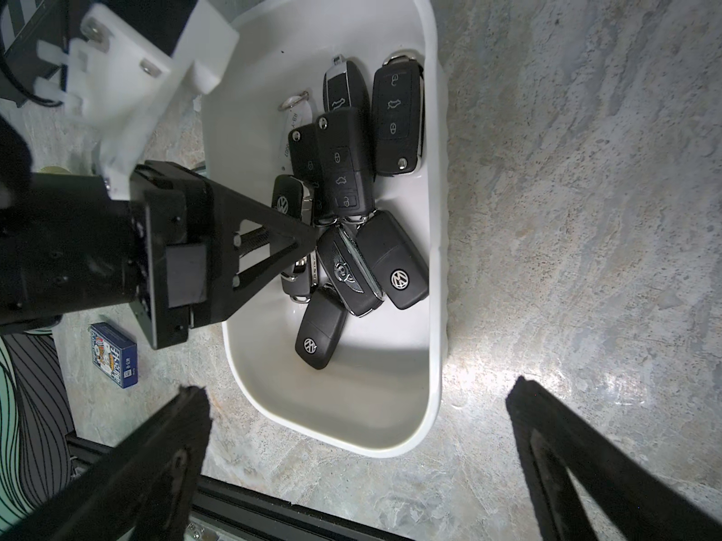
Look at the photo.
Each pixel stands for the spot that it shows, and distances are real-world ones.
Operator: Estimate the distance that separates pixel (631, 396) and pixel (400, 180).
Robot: 0.181 m.
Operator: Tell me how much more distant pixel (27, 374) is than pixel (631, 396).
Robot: 0.374 m.
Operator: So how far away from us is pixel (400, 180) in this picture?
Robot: 0.218 m.
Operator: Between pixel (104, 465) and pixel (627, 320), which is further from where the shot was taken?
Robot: Pixel (627, 320).
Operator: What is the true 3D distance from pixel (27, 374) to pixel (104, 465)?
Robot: 0.742 m.
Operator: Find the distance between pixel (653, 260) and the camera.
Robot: 0.162 m.
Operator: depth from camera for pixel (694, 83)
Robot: 0.150 m.
